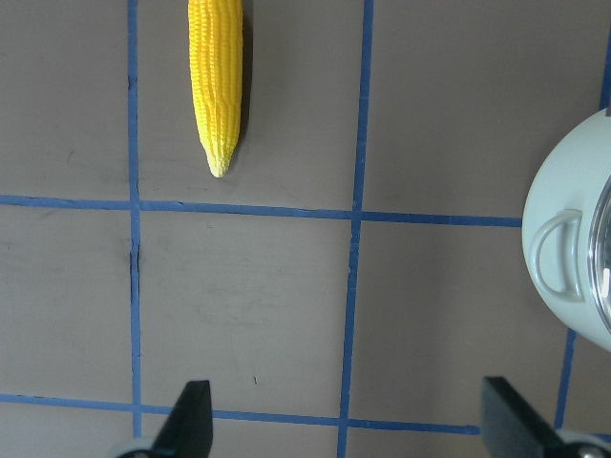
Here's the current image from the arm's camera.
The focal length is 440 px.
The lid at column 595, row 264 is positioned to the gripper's right.
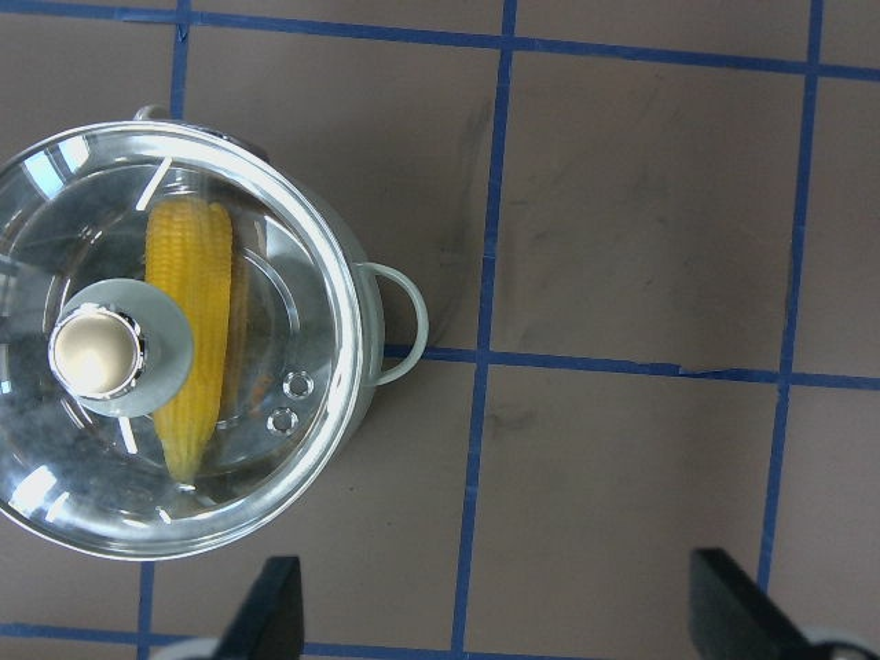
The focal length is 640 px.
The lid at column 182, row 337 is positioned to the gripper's left.
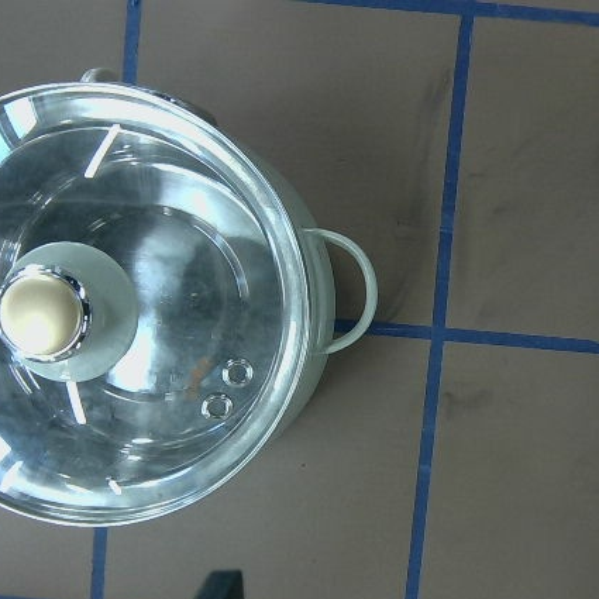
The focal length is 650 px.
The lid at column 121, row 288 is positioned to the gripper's left.
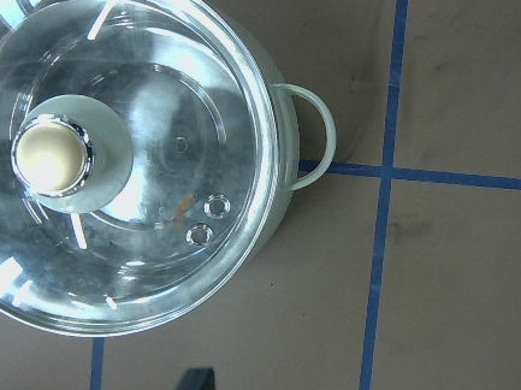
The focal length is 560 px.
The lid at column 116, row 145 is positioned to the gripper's left.
